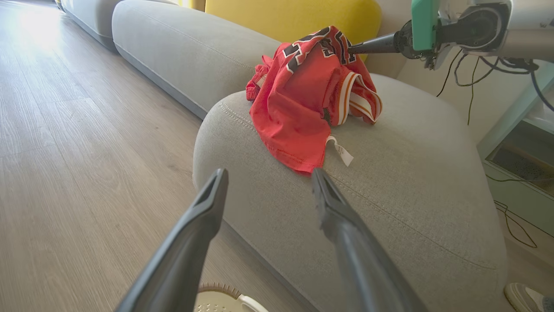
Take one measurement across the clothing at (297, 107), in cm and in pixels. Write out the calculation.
Physical size ≈ 22.5 cm
Edges: (258, 134), (363, 63)
Size in the image = √((363 - 258)² + (134 - 63)²) = 127 px
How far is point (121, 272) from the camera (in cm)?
43.1
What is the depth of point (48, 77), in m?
0.965
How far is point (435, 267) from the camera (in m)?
0.260
